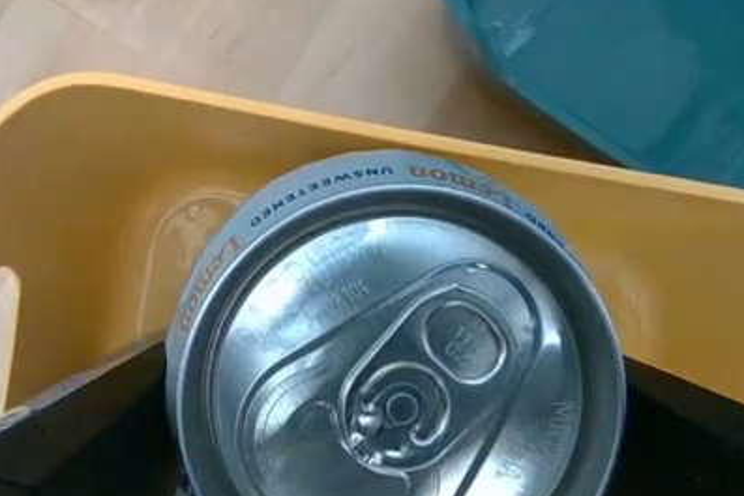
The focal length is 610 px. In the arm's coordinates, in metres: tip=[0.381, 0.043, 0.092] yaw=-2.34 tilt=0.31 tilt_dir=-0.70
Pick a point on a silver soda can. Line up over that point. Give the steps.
Silver soda can: pixel (396, 420)
Spot straight below the gripper: (387, 368)
Offset right in the picture ≈ -0.001 m
Offset up in the picture ≈ 0.000 m
Picture right, in the arm's axes = (cos(yaw), sin(yaw)) = (cos(-2.34), sin(-2.34)) = (-0.696, -0.718)
Picture up, in the arm's axes = (-sin(yaw), cos(yaw)) = (0.718, -0.696)
Move = offset right · picture right + offset up · picture up = -0.001 · (-0.696, -0.718) + 0.000 · (0.718, -0.696) = (0.001, 0.001) m
Target = tip + move = (0.381, 0.043) + (0.001, 0.001) = (0.382, 0.044) m
Length of the move = √(0.001² + 0.001²) = 0.001 m
Lined up before the move (within 0.02 m)? 0.001 < 0.02, so yes
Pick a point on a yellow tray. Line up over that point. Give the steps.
Yellow tray: pixel (64, 163)
Spot straight below the gripper: (387, 368)
Offset right in the picture ≈ -0.079 m
Offset up in the picture ≈ 0.042 m
Picture right, in the arm's axes = (cos(yaw), sin(yaw)) = (cos(-2.34), sin(-2.34)) = (-0.696, -0.718)
Picture up, in the arm's axes = (-sin(yaw), cos(yaw)) = (0.718, -0.696)
Move = offset right · picture right + offset up · picture up = -0.079 · (-0.696, -0.718) + 0.042 · (0.718, -0.696) = (0.085, 0.027) m
Target = tip + move = (0.381, 0.043) + (0.085, 0.027) = (0.466, 0.070) m
Length of the move = √(0.085² + 0.027²) = 0.089 m
Lined up before the move (within 0.02 m)? 0.089 ≥ 0.02, so no
